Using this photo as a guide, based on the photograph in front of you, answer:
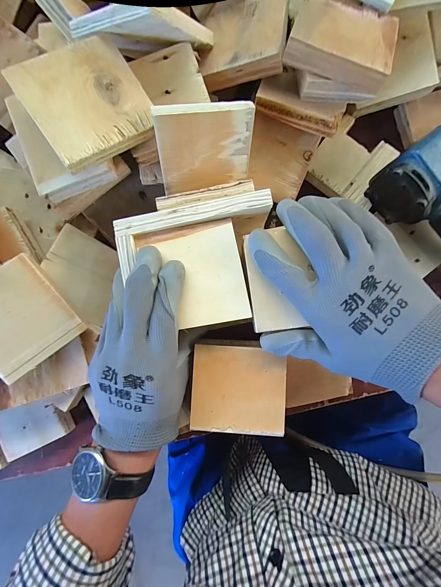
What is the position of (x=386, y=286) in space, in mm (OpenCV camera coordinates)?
(123, -5, 189)

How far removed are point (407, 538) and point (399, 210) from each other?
1.117 feet

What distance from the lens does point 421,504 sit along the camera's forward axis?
1.028 ft

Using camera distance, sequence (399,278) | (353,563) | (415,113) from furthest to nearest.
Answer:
(415,113), (353,563), (399,278)

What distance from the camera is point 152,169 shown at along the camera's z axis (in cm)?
26.0

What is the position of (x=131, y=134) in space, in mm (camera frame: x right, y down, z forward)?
(-75, -134, 219)

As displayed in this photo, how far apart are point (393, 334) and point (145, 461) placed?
22.9 centimetres

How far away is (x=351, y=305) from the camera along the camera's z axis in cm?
19.1

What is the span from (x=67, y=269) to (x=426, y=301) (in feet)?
1.05

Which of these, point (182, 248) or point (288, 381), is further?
point (288, 381)

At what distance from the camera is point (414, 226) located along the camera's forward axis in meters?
0.29

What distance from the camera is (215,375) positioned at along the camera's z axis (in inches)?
9.84

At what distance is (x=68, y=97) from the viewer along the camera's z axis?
20.9 cm

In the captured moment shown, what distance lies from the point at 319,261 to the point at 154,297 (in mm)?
137

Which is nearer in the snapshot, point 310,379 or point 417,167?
point 417,167

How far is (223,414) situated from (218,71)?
329 millimetres

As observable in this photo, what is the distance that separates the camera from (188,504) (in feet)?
1.21

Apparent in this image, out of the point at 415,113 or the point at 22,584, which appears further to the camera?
the point at 415,113

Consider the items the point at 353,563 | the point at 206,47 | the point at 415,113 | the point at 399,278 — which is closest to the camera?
the point at 399,278

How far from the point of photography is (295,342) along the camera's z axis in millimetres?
221

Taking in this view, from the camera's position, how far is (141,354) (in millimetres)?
202

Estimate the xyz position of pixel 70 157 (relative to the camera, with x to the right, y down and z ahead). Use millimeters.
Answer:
(-118, -107, 204)

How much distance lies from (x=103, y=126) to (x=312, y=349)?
254 millimetres
